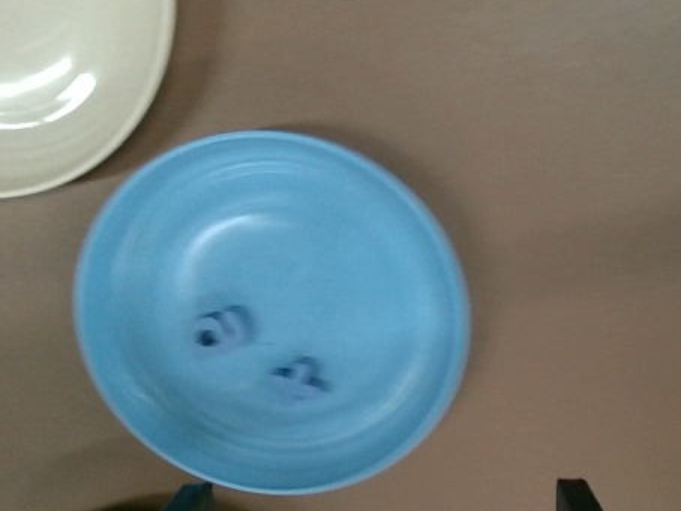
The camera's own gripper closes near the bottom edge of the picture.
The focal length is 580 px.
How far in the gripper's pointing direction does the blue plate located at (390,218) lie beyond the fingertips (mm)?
Approximately 141 millimetres
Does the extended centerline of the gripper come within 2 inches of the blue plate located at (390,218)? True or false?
False
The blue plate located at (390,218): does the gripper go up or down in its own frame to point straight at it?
Up
